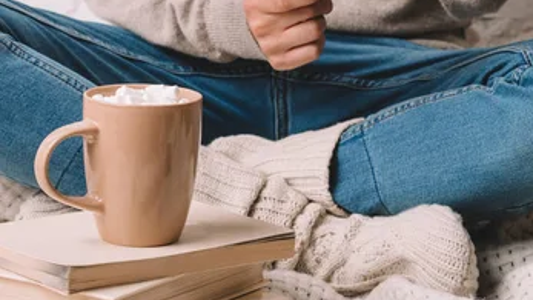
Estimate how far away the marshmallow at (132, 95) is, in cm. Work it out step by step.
Endpoints: (92, 99), (184, 99)
Real size ≈ 7.1 cm
Size in the image = 184 − 92 = 92 px
Focal length ≈ 2510 px
Distance from the camera = focal length × real size / size in the image = 2510 × 7.1 / 92 = 193.7 cm
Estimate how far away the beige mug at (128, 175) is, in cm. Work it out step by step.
Endpoints: (33, 165), (198, 165)
Real size ≈ 12.6 cm
Size in the image = 198 − 33 = 165 px
Distance from the camera = focal length × real size / size in the image = 2510 × 12.6 / 165 = 191.7 cm
